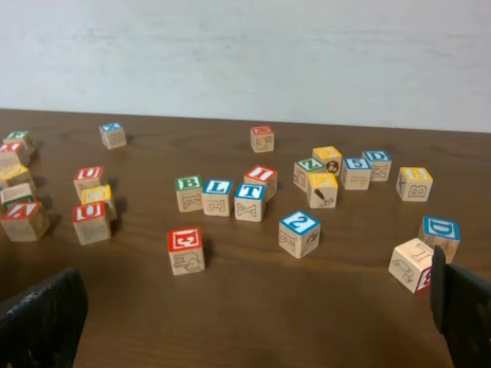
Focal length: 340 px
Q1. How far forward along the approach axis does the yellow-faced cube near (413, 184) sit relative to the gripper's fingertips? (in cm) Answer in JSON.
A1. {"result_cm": 29.2}

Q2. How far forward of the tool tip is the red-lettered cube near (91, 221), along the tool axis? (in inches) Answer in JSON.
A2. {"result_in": 8.6}

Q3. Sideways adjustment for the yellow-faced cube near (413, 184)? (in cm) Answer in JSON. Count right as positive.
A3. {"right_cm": 18.3}

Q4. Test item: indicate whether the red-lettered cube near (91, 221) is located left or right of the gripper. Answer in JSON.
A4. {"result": "left"}

